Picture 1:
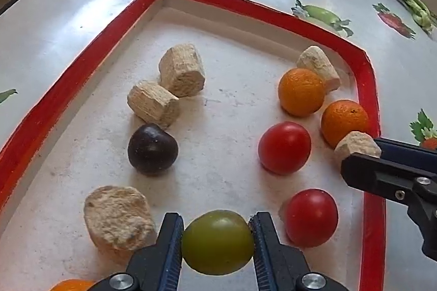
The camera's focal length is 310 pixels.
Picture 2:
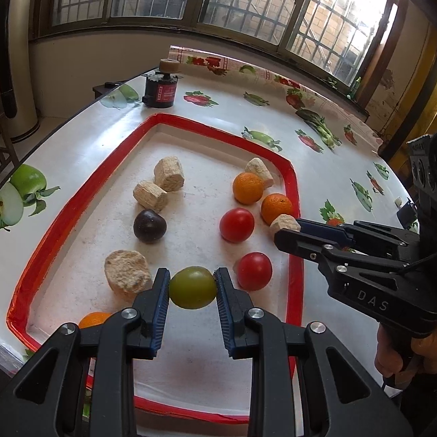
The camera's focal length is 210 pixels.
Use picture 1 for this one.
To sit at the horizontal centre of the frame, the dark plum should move right.
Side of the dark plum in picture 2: left.
